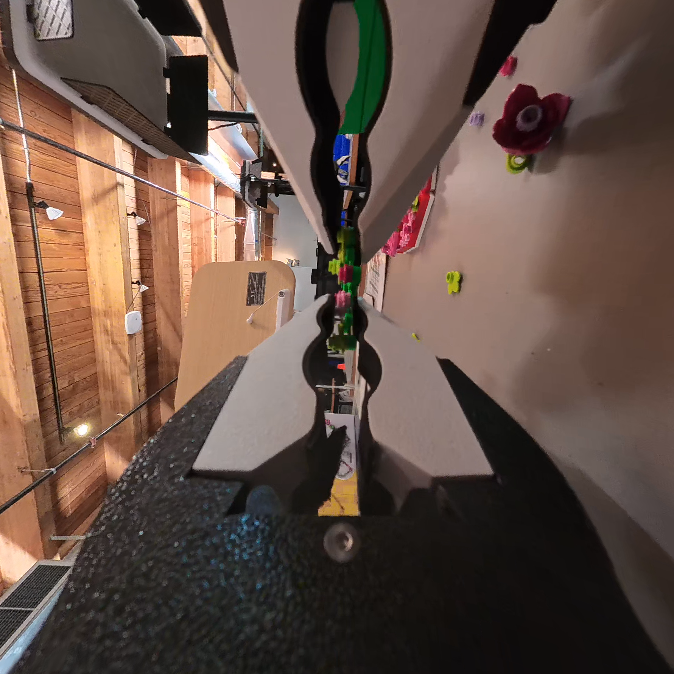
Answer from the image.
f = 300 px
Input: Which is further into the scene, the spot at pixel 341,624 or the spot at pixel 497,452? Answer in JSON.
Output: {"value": "spot at pixel 497,452"}
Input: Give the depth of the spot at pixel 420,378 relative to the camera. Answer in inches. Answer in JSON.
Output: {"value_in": 3.5}
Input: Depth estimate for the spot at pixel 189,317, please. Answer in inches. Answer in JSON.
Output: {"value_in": 25.4}
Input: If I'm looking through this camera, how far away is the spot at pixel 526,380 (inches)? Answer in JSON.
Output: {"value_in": 4.6}
